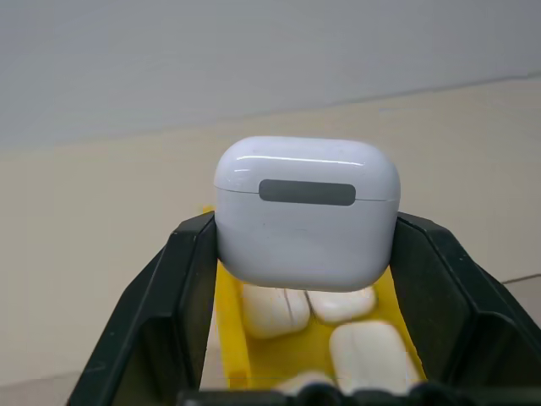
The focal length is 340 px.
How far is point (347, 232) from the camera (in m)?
0.085
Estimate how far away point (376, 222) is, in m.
0.084
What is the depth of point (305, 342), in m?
0.218
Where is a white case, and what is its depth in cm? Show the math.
Pixel: (307, 206)
Opposite edges: (216, 209), (395, 218)
Span in pixels = sqrt((395 - 216)**2 + (218 - 209)**2) = 179 px
Actual span ~ 4.7 cm
Depth = focal length * actual span / span in pixels = 340 * 4.7 / 179 = 8.9 cm
